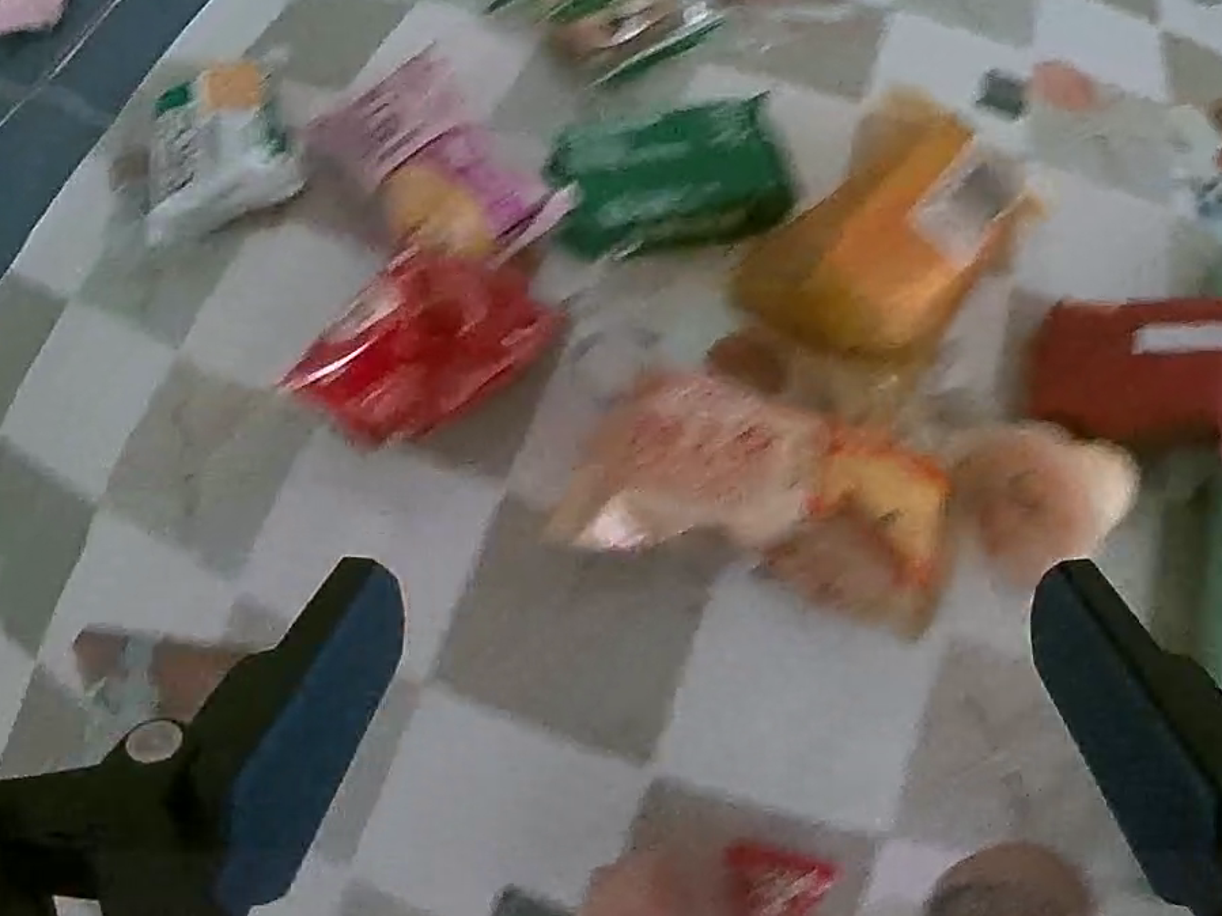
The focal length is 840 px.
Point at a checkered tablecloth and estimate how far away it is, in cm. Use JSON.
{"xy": [579, 711], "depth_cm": 20.3}
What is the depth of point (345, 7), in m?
0.324
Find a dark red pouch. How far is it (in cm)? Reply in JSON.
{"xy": [1149, 364], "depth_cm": 21.9}
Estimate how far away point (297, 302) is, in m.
0.256
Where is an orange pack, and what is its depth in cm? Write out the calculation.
Location: (884, 249)
Edge pixels: (828, 194), (961, 306)
Apparent size = sqrt((961 - 828)^2 + (306 - 194)^2) = 174 px
Actual size ≈ 5.1 cm
Depth = focal length * actual size / apparent size = 840 * 5.1 / 174 = 24.6 cm
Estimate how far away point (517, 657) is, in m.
0.209
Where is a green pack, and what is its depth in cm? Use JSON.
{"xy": [670, 174], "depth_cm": 25.6}
